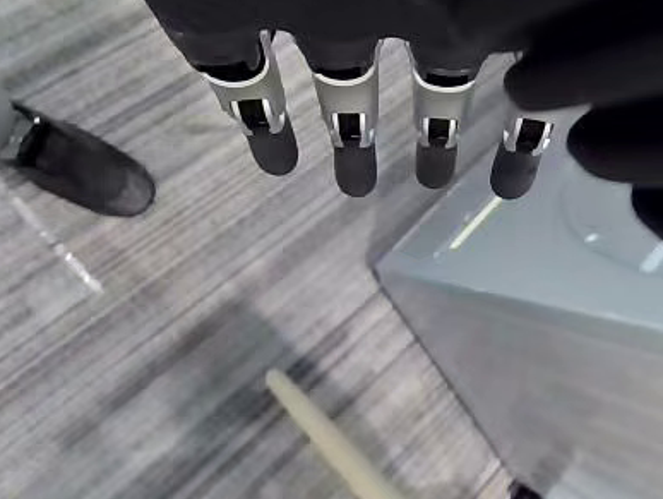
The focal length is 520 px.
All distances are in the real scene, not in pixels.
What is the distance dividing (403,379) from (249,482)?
265 millimetres

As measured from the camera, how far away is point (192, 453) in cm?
67.6

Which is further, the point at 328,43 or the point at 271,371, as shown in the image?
the point at 271,371

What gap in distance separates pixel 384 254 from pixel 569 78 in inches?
27.24

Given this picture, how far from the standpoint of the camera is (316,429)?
0.507 m

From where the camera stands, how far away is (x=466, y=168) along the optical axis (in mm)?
659

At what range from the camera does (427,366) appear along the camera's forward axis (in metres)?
0.824

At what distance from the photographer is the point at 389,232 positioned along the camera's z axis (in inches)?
29.74

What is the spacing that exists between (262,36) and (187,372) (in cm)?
60.1

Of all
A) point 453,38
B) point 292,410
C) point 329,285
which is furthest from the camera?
point 329,285

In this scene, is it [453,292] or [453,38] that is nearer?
[453,38]

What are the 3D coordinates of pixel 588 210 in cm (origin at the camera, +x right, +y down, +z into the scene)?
(23.0, -3.6, 43.7)

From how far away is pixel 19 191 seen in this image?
576mm

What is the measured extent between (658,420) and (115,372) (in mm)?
581

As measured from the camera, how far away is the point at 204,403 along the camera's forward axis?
0.675m

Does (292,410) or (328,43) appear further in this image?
(292,410)

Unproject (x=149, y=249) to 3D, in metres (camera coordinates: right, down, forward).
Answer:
(-0.204, 0.001, 0.629)

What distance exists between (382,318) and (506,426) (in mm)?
264

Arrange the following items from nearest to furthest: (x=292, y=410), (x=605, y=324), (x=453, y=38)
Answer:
(x=453, y=38) → (x=605, y=324) → (x=292, y=410)

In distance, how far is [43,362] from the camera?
60.1cm

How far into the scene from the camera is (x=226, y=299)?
670 mm

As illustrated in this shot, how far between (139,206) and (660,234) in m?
0.586

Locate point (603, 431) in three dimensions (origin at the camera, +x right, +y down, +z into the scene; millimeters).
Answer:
(311, 208, 548)
